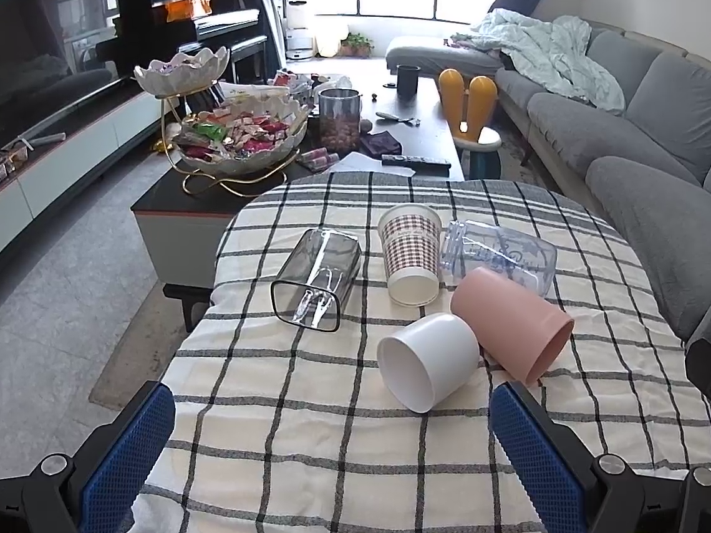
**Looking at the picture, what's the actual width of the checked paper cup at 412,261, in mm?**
Around 56 mm.

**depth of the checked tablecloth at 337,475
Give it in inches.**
Around 10.2 in.

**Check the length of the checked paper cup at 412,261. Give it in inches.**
Around 4.3 in.

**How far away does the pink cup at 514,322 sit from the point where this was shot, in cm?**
Around 29.5 cm.

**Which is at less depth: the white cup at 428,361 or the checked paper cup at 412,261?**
The white cup.

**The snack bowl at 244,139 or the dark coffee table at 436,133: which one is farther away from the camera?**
The dark coffee table.

